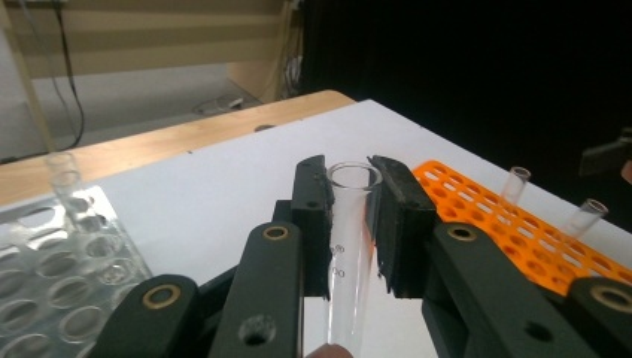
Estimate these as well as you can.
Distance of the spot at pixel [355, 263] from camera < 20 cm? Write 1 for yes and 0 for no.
1
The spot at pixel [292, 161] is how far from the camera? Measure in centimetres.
~44.5 cm.
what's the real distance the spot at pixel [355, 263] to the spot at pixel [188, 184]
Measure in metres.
~0.318 m.
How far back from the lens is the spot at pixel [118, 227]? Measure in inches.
~8.5 in.
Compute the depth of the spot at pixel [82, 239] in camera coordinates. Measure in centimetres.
~20.4 cm.
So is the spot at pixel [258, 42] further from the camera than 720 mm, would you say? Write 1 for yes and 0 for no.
1
